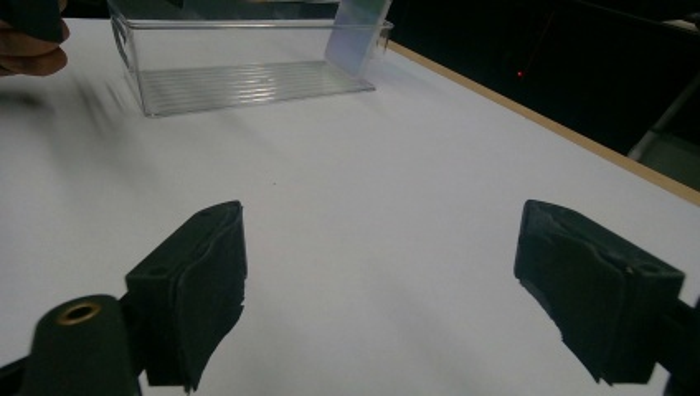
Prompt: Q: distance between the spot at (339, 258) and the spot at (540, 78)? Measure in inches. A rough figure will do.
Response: around 75 in

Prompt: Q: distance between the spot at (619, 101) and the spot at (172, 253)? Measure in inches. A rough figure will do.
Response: around 71 in

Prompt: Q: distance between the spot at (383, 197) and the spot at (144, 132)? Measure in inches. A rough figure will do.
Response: around 7 in

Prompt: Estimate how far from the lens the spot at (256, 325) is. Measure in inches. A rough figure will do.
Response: around 7 in

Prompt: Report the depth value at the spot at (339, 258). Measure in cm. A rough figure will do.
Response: around 21 cm

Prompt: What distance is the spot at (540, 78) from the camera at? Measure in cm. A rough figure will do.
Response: around 174 cm

